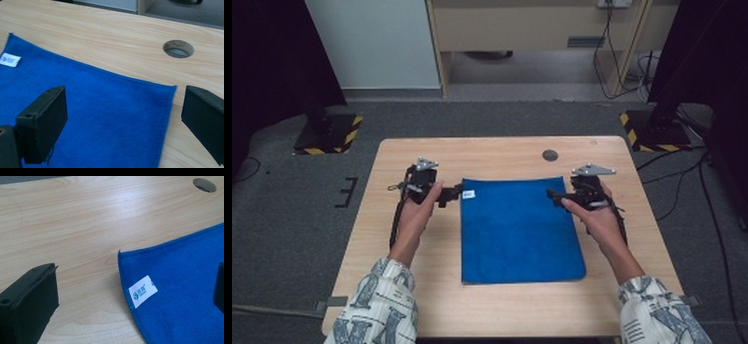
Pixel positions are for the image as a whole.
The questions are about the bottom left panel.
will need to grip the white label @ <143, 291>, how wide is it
20 mm
